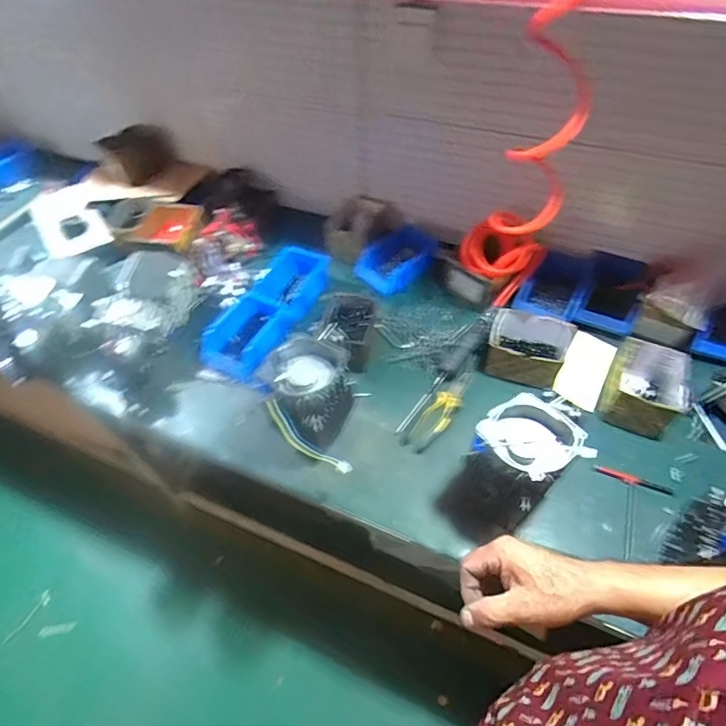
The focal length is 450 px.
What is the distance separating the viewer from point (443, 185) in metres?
1.095

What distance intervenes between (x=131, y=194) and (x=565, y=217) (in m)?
1.160

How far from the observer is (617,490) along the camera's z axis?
0.794m

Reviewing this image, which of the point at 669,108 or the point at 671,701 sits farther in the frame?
the point at 669,108

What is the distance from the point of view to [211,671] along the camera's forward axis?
1244mm

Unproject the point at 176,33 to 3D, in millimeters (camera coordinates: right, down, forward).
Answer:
(-417, -737, 1006)

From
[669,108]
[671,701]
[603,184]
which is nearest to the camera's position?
[671,701]

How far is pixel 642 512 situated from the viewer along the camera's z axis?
766 millimetres

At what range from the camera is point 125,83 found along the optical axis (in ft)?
3.817

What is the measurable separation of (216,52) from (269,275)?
0.502m

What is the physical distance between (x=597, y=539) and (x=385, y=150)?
3.018 feet

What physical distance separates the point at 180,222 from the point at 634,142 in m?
1.045

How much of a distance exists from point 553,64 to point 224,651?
1.585 meters

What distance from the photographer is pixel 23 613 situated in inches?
54.90

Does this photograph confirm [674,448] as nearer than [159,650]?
Yes

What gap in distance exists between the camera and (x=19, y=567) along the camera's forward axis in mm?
1472

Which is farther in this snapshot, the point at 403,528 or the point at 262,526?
the point at 262,526

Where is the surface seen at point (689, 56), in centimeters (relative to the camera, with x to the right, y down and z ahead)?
(55.8, -52.4, 76.8)

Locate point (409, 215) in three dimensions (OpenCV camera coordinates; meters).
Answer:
(0.124, -0.390, 1.190)

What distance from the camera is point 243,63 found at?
1.007 m

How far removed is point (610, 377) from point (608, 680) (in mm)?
685

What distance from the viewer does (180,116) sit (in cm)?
120.3

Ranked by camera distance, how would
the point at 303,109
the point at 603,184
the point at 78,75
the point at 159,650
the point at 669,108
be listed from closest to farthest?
the point at 669,108 < the point at 603,184 < the point at 303,109 < the point at 78,75 < the point at 159,650
